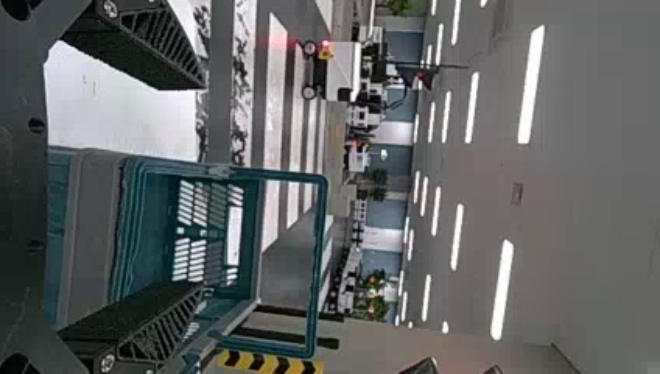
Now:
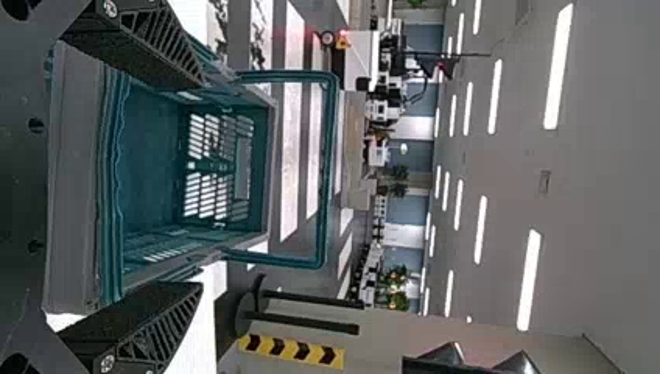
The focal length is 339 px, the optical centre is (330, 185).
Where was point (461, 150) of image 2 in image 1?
[439, 157]
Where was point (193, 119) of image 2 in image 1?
[183, 185]
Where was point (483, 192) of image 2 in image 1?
[460, 200]
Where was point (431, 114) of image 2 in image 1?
[411, 120]
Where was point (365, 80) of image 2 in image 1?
[346, 90]
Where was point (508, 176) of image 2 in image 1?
[483, 186]
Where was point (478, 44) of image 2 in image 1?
[456, 56]
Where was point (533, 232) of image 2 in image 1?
[506, 242]
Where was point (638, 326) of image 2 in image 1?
[601, 336]
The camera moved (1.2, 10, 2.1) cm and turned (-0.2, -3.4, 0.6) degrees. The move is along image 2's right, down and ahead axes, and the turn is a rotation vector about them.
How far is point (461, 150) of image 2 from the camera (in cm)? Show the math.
Match in image 1: (439, 157)
Lens distortion: small
Corrected for the turn = (439, 157) rotated by (0.2, 3.4, -0.6) degrees = (461, 154)
Parallax in y = 154 - 150 = 4 px, too small to triangulate
Estimated depth ≈ 850.0 cm
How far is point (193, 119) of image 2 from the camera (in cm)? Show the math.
Match in image 1: (183, 185)
Lens distortion: small
Corrected for the turn = (183, 185) rotated by (0.2, 3.4, -0.6) degrees = (206, 185)
Parallax in y = 185 - 119 = 66 px
Pixels from centre = 185 - 185 = 0 px
Depth = (focal length × move down - pixels from centre × move ahead) / parallax = (339 × 10 - 0 × 2.1) / 66 = (3390 - 0) / 66 = 3390 / 66 = 51.4 cm
